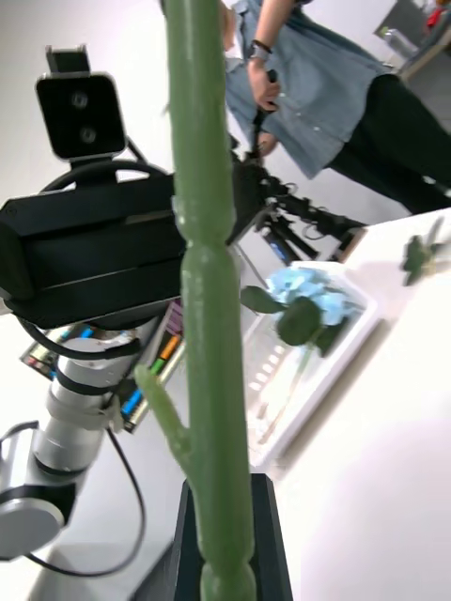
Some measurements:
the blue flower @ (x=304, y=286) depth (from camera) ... 66.8 centimeters.
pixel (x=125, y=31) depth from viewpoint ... 213.9 centimeters.
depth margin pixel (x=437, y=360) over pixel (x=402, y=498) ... 7.2 centimeters.
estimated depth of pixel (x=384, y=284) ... 66.9 centimeters.
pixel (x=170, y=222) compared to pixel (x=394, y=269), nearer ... Pixel (x=170, y=222).
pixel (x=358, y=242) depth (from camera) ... 90.1 centimeters.
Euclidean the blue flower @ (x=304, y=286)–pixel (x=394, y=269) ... 16.6 centimeters.
